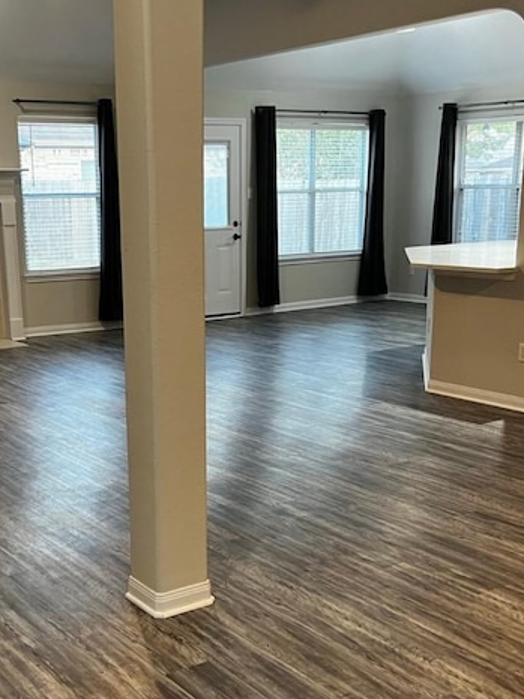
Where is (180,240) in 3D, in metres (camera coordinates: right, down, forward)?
(-0.26, -0.35, 3.01)

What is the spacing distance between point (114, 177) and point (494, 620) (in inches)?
278

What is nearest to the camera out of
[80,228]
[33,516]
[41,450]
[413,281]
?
[33,516]

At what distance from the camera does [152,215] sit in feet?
9.63

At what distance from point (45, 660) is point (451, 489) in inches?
93.8

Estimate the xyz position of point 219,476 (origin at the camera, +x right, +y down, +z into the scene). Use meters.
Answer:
(-0.22, 0.66, 4.75)

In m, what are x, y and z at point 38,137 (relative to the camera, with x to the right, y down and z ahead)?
(-2.22, -2.09, 9.20)

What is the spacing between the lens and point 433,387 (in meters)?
6.70

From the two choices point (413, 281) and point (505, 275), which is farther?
point (413, 281)

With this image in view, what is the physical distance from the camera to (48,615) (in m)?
3.14

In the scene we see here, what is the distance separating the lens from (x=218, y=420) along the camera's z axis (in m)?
5.86

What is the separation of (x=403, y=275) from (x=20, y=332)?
5006 millimetres

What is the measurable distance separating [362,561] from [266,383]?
11.1 ft

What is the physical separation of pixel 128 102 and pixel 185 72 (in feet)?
0.67

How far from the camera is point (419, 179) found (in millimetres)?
11572

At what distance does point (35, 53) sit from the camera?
8.59 m

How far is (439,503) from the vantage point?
4353 millimetres

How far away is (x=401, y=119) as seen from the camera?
11.6m

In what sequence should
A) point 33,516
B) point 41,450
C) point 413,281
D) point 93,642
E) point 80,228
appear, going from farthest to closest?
point 413,281
point 80,228
point 41,450
point 33,516
point 93,642

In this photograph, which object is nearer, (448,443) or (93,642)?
(93,642)

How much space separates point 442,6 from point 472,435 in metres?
2.60

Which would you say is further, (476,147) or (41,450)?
(476,147)

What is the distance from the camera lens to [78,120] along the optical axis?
370 inches
